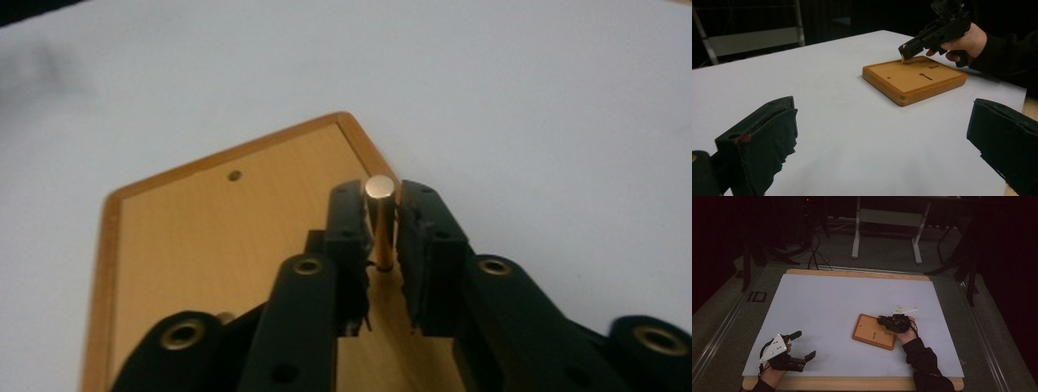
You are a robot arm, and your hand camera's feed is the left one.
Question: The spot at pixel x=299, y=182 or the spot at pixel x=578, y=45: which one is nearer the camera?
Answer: It looks like the spot at pixel x=299, y=182 is nearer.

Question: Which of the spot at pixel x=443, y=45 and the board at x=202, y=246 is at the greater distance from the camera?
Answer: The farther one is the spot at pixel x=443, y=45.

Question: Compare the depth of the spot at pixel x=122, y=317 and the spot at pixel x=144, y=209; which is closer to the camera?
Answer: The spot at pixel x=122, y=317 is the nearer one.

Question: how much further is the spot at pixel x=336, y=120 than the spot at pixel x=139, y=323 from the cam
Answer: That's about 5.5cm.

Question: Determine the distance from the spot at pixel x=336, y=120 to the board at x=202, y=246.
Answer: I get 8.4cm.

